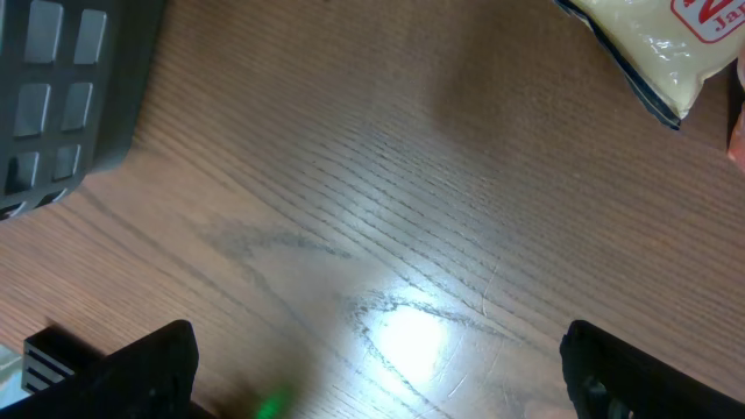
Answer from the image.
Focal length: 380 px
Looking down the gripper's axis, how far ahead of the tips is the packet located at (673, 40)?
Around 2.9 inches forward.
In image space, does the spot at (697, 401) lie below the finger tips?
Yes.
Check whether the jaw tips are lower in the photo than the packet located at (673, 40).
Yes.
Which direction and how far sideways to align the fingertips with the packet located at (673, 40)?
It comes to 4.1 inches right.
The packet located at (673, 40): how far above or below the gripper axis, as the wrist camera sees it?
2.7 inches up relative to the gripper axis.
